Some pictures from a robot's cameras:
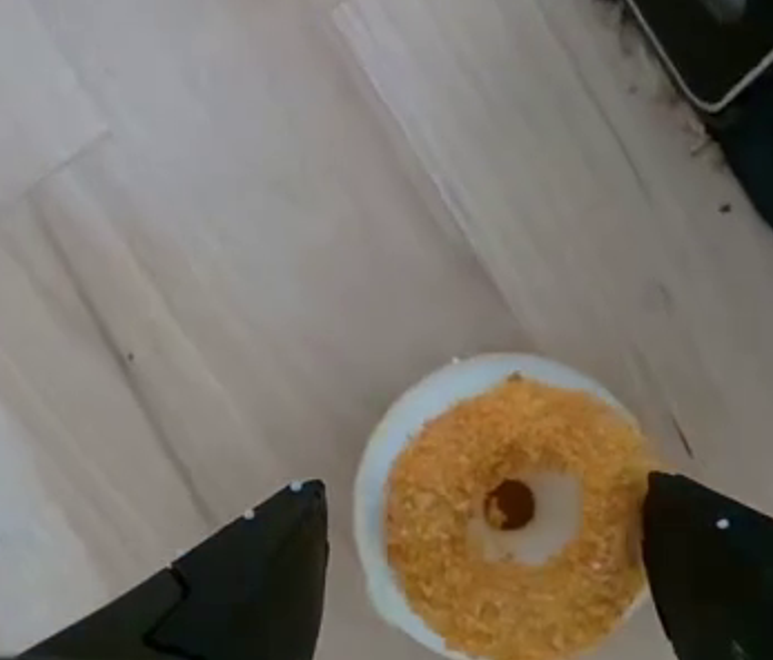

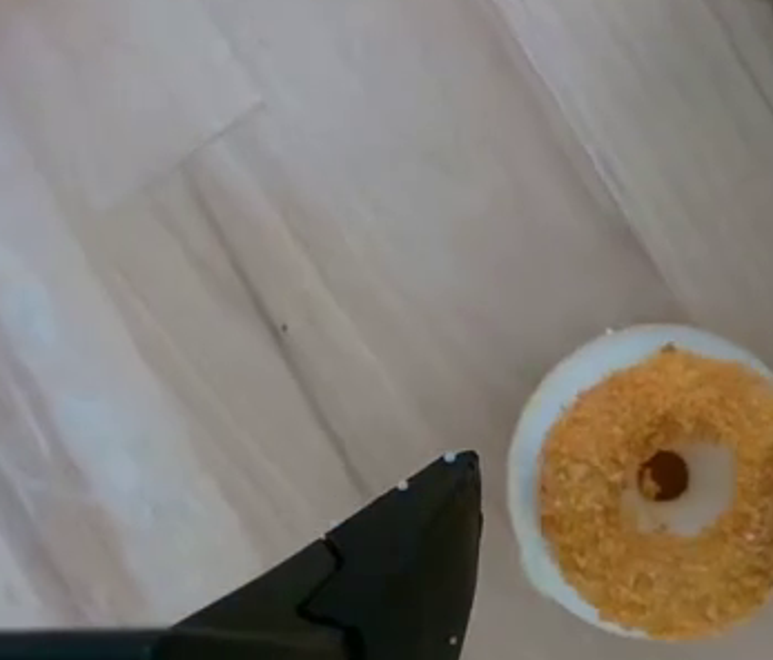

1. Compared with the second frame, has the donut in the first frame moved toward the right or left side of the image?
left
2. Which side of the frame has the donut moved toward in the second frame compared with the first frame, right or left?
right
